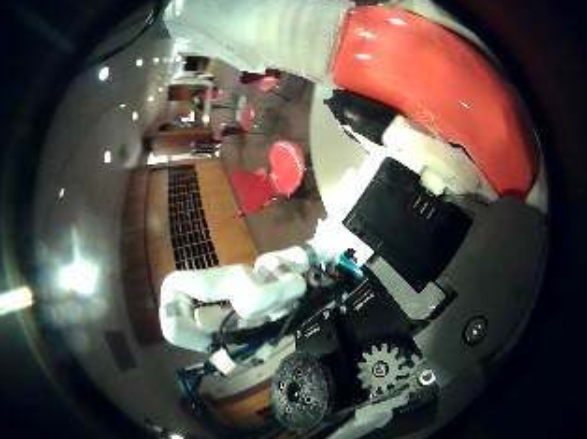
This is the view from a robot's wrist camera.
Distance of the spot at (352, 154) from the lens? Maybe 14.4 in.
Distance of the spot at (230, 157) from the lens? Maybe 125.5 in.
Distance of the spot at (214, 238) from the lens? Maybe 109.7 in.
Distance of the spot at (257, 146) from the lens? Maybe 86.0 in.
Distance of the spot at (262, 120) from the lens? Maybe 75.4 in.
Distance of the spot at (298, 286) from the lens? Maybe 13.4 in.
